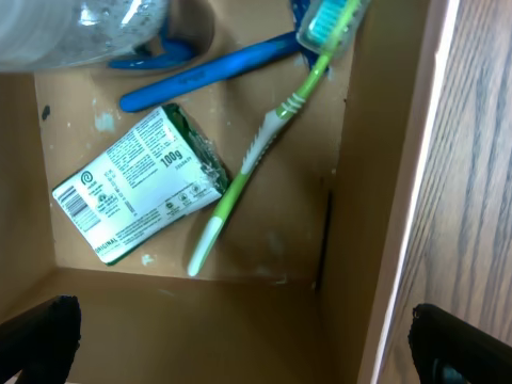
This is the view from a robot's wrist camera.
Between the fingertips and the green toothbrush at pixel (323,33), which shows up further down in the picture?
the fingertips
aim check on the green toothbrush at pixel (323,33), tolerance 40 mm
no
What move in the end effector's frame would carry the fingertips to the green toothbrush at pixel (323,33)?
38 mm to the right, 68 mm up, 106 mm forward
